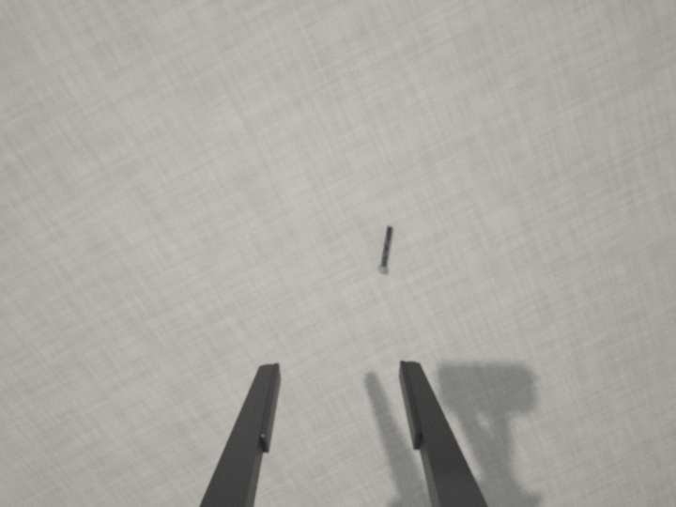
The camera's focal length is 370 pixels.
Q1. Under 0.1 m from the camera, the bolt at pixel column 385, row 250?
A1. Nope

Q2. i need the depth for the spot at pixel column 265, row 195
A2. Around 0.228 m

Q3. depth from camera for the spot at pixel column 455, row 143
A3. Around 0.229 m

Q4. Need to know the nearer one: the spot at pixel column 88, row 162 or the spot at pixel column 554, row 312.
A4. The spot at pixel column 88, row 162

